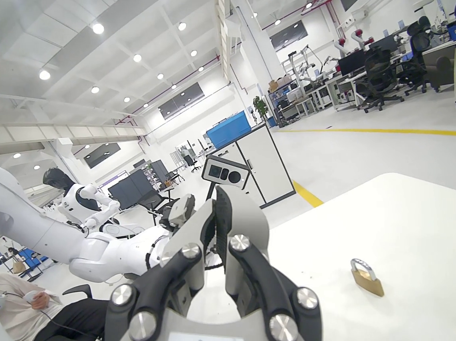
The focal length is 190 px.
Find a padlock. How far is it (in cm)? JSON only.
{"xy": [366, 279], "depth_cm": 27.8}
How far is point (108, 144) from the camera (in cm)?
628.3
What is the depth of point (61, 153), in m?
5.045
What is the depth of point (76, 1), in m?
2.555
